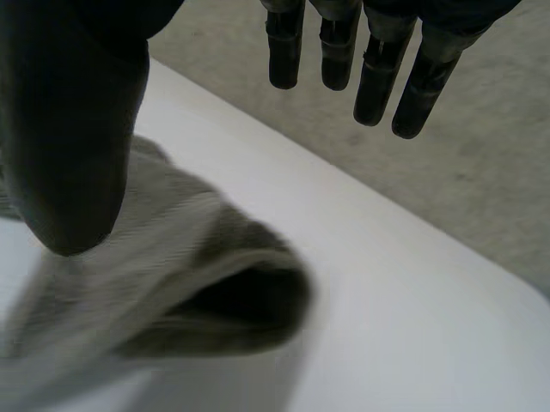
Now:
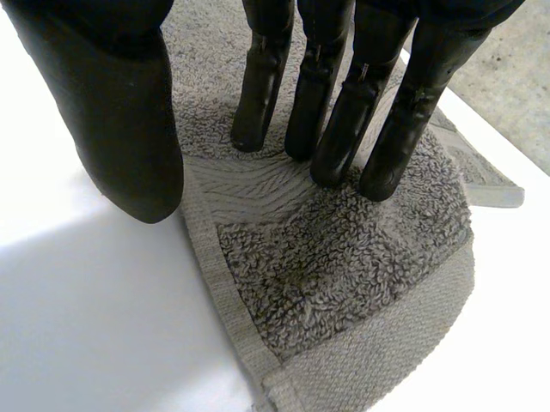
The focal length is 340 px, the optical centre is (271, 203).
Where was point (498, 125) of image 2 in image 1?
[374, 186]
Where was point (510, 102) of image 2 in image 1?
[376, 167]
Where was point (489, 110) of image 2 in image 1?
[364, 175]
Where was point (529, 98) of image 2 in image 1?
[389, 162]
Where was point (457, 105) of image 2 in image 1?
[338, 177]
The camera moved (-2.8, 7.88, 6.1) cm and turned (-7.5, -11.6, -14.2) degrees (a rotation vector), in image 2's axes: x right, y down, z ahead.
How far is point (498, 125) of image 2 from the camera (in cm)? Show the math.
Match in image 1: (374, 186)
Lens distortion: small
Corrected for the turn = (374, 186) rotated by (7.5, 11.6, 14.2) degrees = (463, 175)
Disparity in y = 175 - 125 = 50 px
Pixels from centre = 175 - 203 = -28 px
Depth = (focal length * move down - pixels from centre * move ahead) / disparity = (340 * 7.88 - (-28) * 6.1) / 50 = (2679.2 - (-170.8)) / 50 = 2850 / 50 = 57.0 cm
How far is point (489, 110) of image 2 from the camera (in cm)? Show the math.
Match in image 1: (364, 175)
Lens distortion: small
Corrected for the turn = (364, 175) rotated by (7.5, 11.6, 14.2) degrees = (455, 161)
Disparity in y = 161 - 110 = 51 px
Pixels from centre = 161 - 203 = -42 px
Depth = (focal length * move down - pixels from centre * move ahead) / disparity = (340 * 7.88 - (-42) * 6.1) / 51 = (2679.2 - (-256.2)) / 51 = 2935.4 / 51 = 57.6 cm
